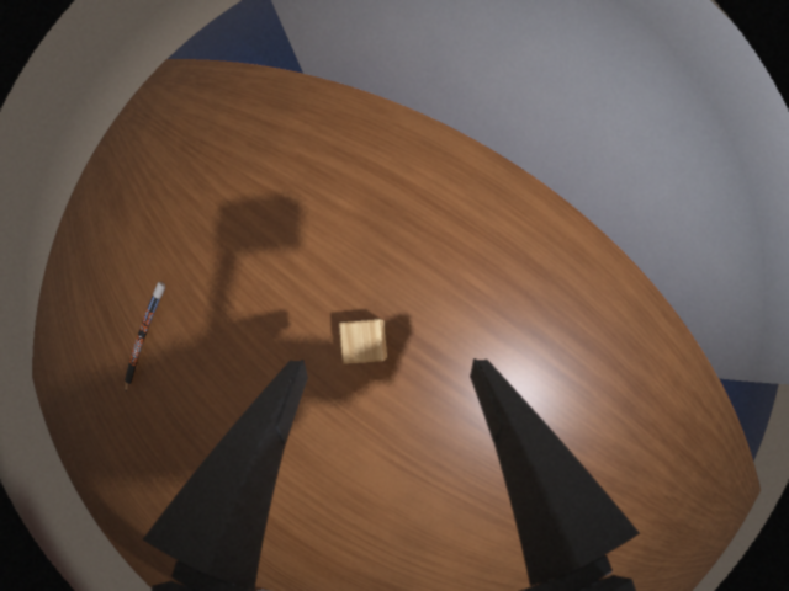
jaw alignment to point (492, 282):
Right 7 cm / up 1 cm
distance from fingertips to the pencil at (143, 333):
26 cm
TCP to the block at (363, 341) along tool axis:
4 cm
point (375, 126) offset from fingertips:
Left 1 cm / up 12 cm / forward 15 cm
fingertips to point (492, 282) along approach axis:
8 cm
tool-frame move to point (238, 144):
Left 15 cm / up 12 cm / forward 17 cm
